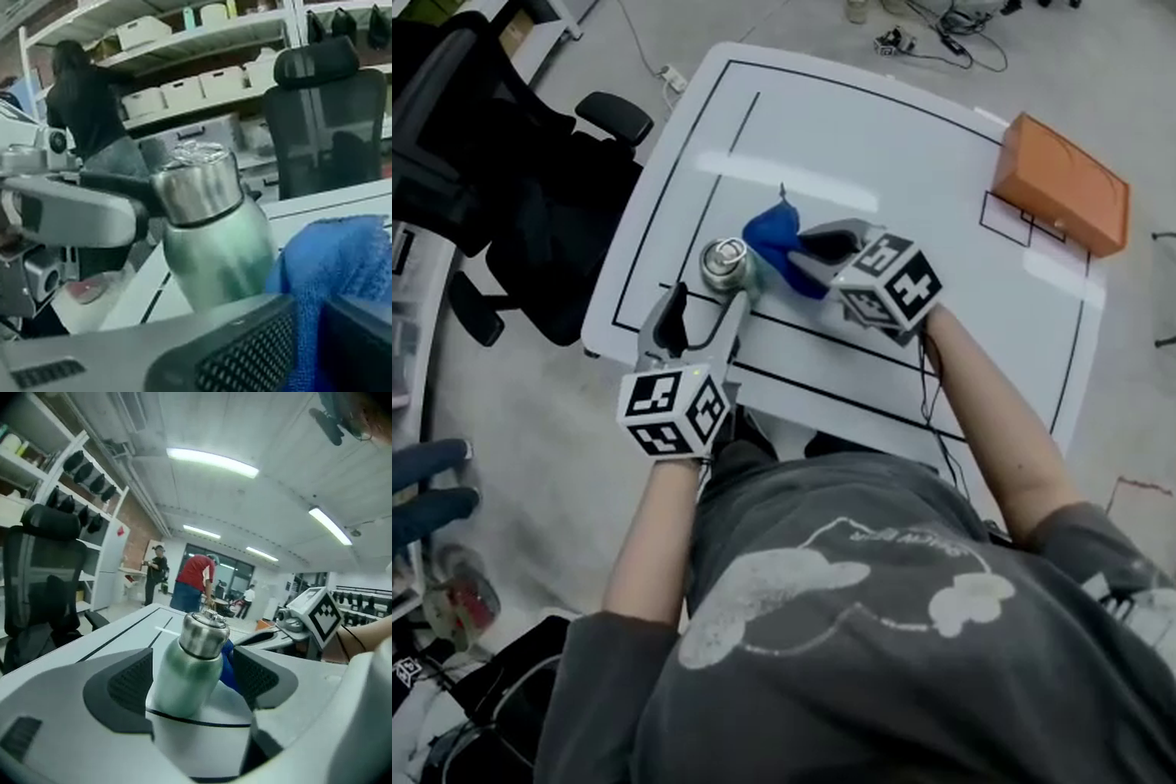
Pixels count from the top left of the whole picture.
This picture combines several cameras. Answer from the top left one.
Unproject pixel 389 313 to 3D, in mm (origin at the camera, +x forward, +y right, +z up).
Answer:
(65, 64, -46)

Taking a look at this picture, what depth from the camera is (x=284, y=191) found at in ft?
3.318

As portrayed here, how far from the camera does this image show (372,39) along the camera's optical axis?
1021 mm

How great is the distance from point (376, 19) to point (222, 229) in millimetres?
1607

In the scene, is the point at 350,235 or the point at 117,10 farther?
the point at 117,10

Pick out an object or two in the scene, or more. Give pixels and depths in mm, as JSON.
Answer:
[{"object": "blue cloth", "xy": [340, 258], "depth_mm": 96}]

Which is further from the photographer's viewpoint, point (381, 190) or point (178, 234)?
point (381, 190)

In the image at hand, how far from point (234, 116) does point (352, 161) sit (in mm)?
924

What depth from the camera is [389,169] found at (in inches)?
55.83

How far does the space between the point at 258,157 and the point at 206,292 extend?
1399 mm

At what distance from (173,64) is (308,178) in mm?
1708

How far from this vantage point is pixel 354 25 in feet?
3.215

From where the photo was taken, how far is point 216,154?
0.141 metres

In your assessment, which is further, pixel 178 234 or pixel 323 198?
pixel 323 198

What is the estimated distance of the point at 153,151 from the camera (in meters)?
1.660

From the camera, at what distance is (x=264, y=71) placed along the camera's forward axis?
137.1 cm

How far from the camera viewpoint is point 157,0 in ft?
5.486

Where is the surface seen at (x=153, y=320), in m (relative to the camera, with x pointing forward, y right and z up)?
(0.243, -0.047, -0.117)
